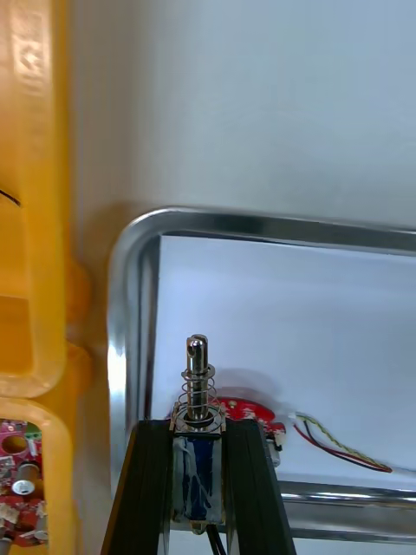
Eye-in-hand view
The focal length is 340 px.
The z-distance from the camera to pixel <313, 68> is 0.175 metres.
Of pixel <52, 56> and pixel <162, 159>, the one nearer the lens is pixel <52, 56>.
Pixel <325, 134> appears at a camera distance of 0.187 metres.
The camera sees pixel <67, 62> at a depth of 0.122 metres.
